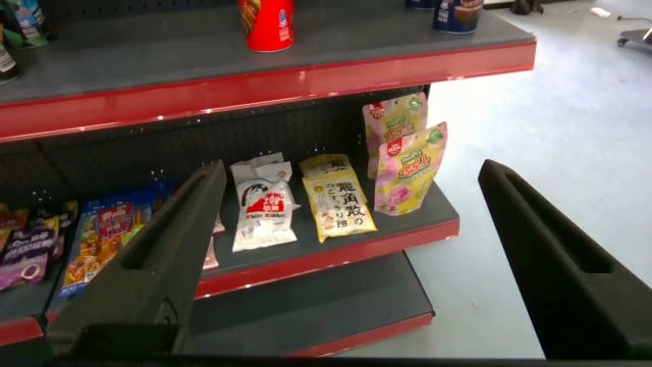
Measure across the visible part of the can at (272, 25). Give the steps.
Actual size: about 6.2 cm
Edges: (243, 25), (291, 25)
Apparent size = 291 - 243 = 48 px
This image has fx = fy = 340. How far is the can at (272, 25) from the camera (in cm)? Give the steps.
Depth = focal length * actual size / apparent size = 340 * 6.2 / 48 = 43.9 cm
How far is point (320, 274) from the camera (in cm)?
116.8
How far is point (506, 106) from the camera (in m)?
2.273
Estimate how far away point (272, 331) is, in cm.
104.2
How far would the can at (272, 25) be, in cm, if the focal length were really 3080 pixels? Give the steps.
Depth = focal length * actual size / apparent size = 3080 * 6.2 / 48 = 397.8 cm
